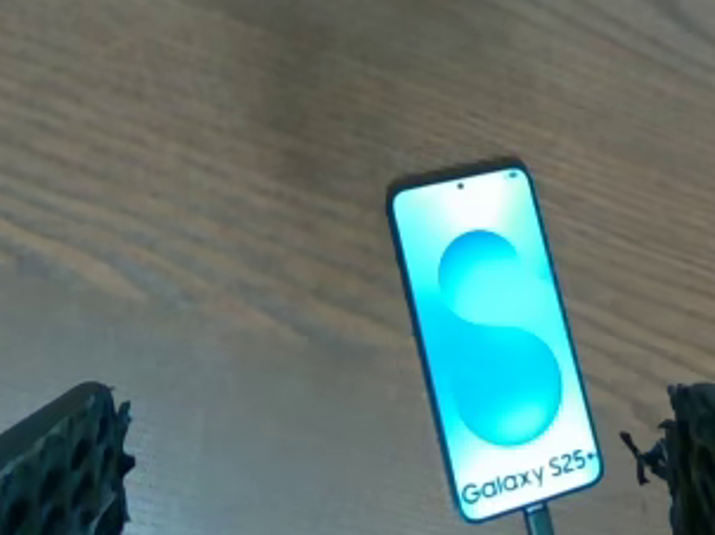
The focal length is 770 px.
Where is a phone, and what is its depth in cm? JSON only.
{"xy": [465, 216], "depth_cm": 37.4}
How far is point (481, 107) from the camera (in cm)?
39.9
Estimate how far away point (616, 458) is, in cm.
37.6
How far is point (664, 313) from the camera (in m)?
0.398
